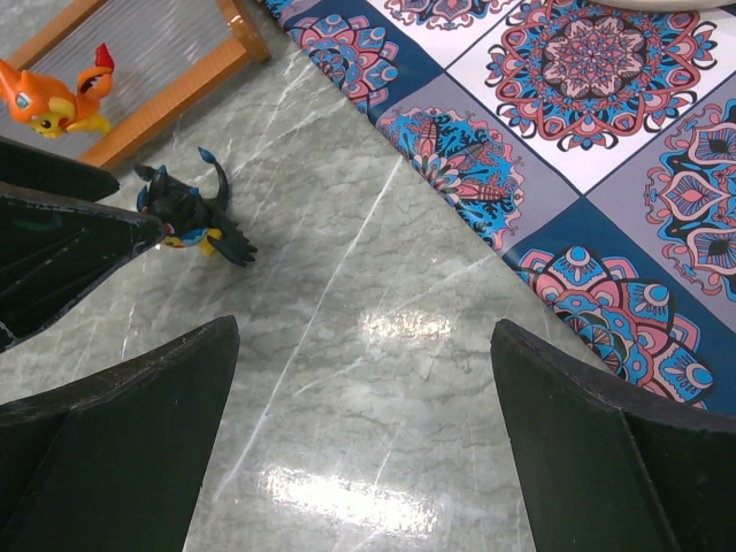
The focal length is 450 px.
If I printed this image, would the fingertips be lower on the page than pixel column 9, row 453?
no

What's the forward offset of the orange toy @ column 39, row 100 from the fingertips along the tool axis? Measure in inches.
7.5 inches

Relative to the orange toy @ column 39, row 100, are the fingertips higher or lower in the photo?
lower

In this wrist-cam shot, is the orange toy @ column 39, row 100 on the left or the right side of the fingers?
left

